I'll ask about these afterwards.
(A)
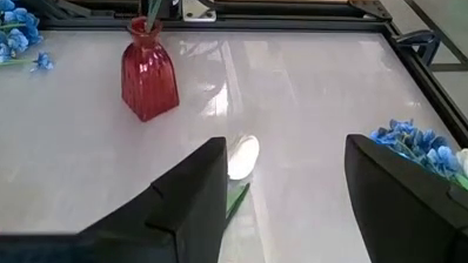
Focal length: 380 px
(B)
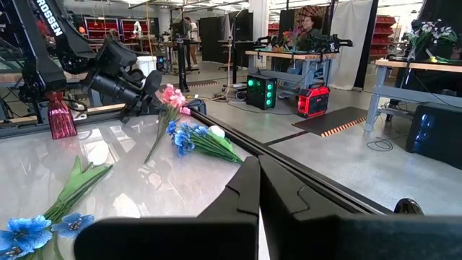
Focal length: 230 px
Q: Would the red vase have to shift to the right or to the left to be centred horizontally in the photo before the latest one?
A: right
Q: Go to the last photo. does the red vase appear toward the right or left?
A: left
